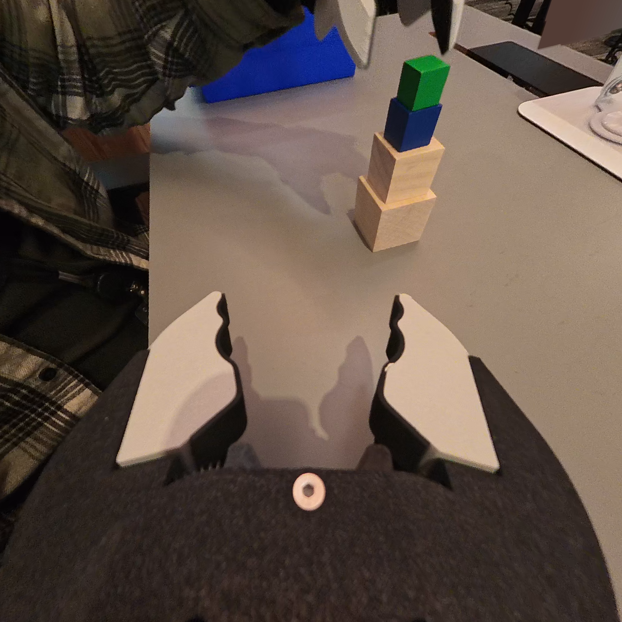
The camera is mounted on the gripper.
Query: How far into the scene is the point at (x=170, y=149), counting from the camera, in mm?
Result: approximately 377 millimetres
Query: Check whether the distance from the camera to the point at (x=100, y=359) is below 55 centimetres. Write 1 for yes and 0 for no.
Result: 1
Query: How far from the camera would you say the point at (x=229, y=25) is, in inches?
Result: approximately 9.6 inches
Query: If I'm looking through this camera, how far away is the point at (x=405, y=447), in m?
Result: approximately 0.067 metres
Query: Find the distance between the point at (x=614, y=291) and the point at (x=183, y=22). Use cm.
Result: approximately 45.3 centimetres
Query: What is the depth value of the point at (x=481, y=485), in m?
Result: approximately 0.054 metres
